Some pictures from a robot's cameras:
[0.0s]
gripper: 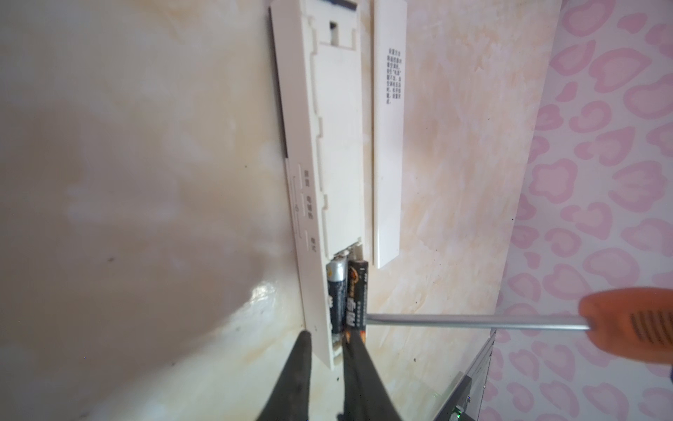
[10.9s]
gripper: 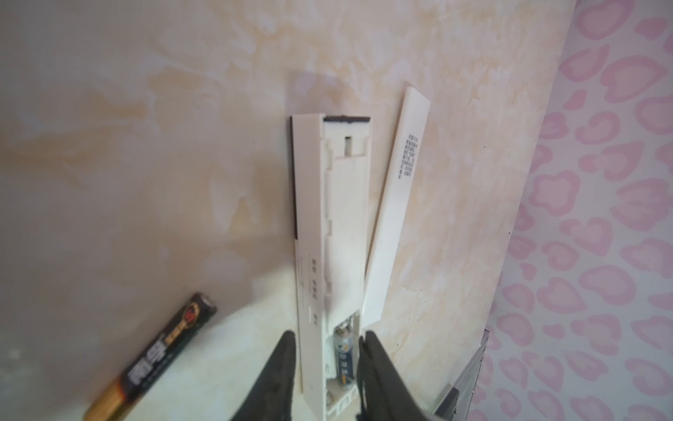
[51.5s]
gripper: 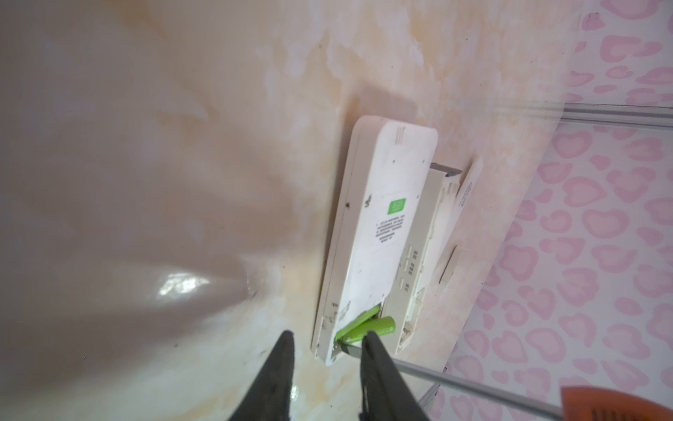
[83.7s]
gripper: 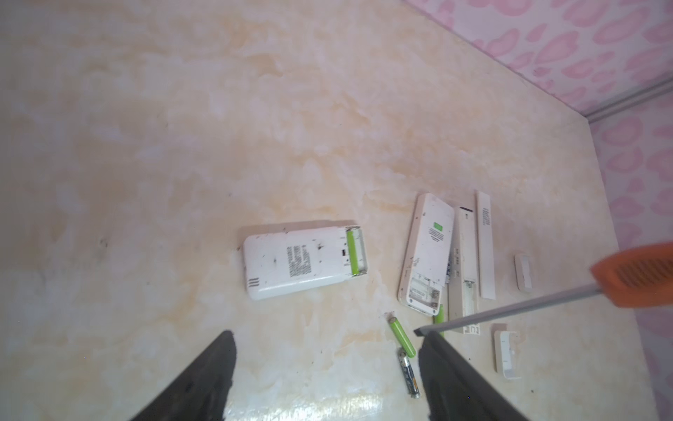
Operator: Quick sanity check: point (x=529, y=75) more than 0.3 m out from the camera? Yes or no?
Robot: Yes.
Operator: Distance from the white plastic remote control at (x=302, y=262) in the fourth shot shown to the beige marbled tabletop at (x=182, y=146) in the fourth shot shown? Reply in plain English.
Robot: From the beige marbled tabletop at (x=182, y=146) in the fourth shot shown to the white plastic remote control at (x=302, y=262) in the fourth shot shown it is 0.151 m.
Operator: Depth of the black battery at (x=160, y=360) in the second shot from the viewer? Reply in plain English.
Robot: The distance from the camera to the black battery at (x=160, y=360) in the second shot is 0.076 m.
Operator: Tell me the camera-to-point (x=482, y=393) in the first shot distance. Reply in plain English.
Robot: Point (x=482, y=393) in the first shot sits 0.600 m from the camera.
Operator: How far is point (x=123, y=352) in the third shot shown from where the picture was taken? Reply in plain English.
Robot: Point (x=123, y=352) in the third shot shown appears at a camera distance of 0.074 m.
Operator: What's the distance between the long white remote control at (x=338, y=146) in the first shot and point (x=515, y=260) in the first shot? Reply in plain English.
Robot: The long white remote control at (x=338, y=146) in the first shot and point (x=515, y=260) in the first shot are 0.678 m apart.
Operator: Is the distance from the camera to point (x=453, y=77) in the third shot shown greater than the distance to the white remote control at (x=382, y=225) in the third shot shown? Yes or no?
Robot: Yes.
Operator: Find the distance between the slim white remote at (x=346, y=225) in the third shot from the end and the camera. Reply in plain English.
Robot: The slim white remote at (x=346, y=225) in the third shot from the end is at a depth of 0.100 m.
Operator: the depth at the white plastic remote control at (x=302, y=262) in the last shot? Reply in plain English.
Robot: The estimated depth of the white plastic remote control at (x=302, y=262) in the last shot from the camera is 0.224 m.
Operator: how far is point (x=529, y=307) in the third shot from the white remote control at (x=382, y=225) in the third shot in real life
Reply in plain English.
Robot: From the white remote control at (x=382, y=225) in the third shot to point (x=529, y=307) in the third shot it is 0.727 m.
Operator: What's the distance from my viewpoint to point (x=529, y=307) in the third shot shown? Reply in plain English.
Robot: The camera is separated from point (x=529, y=307) in the third shot shown by 0.604 m.
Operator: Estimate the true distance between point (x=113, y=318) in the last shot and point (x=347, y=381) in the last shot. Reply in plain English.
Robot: Between point (x=113, y=318) in the last shot and point (x=347, y=381) in the last shot, the distance is 0.207 m.
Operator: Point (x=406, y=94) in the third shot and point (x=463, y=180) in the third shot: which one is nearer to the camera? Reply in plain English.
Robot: For point (x=406, y=94) in the third shot versus point (x=463, y=180) in the third shot, closer to the camera is point (x=406, y=94) in the third shot.
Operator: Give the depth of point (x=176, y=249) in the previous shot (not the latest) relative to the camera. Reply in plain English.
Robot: From where the picture was taken, point (x=176, y=249) in the previous shot (not the latest) is about 0.075 m away.
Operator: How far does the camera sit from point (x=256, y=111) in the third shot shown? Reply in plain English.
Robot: From the lens, point (x=256, y=111) in the third shot shown is about 0.077 m away.
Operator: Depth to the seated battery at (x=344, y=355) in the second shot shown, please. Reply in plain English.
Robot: The seated battery at (x=344, y=355) in the second shot shown appears at a camera distance of 0.128 m.
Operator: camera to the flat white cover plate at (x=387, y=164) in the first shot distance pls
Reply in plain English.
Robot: The estimated depth of the flat white cover plate at (x=387, y=164) in the first shot from the camera is 0.154 m.
